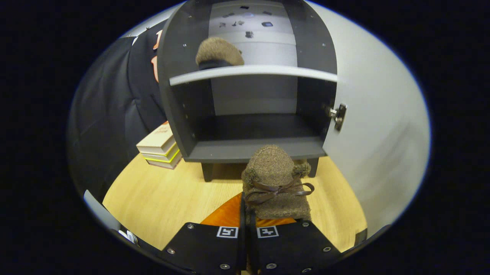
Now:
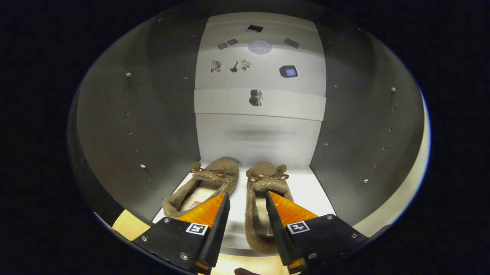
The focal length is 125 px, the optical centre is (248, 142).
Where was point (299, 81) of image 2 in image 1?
[274, 27]
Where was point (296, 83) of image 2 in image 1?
[273, 28]
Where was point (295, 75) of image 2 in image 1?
[271, 25]
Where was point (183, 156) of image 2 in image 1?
hidden
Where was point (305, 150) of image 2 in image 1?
[290, 63]
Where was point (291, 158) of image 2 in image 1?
hidden
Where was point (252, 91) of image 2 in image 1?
[247, 32]
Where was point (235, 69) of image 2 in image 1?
[234, 25]
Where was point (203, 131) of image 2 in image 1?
hidden
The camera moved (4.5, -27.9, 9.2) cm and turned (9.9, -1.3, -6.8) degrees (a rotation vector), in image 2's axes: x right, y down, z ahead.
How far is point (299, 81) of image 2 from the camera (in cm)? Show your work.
Match in image 1: (274, 27)
Lens distortion: too large to triangulate
Depth ≈ 24.7 cm
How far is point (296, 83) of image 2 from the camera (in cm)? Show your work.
Match in image 1: (273, 28)
Lens distortion: too large to triangulate
Depth ≈ 25.0 cm
